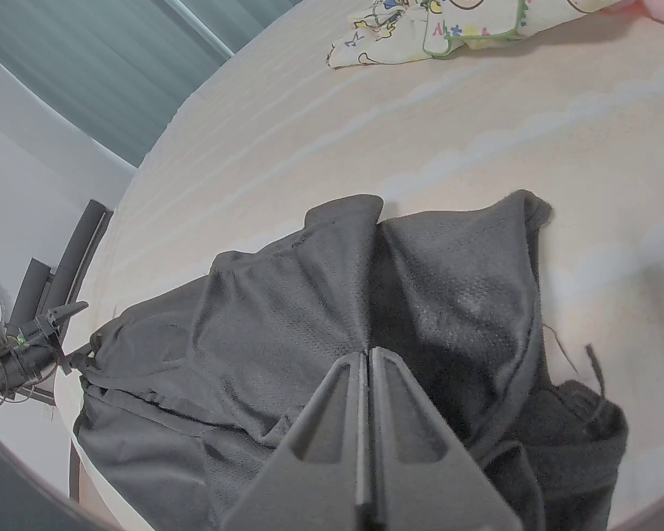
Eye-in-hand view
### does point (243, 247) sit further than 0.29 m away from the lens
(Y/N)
N.

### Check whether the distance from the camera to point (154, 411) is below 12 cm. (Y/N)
N.

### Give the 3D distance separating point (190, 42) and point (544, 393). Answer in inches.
75.0 in.

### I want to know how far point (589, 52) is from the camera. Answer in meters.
0.092 m.

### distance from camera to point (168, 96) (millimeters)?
1518 mm.

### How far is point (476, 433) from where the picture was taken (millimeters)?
84 mm.

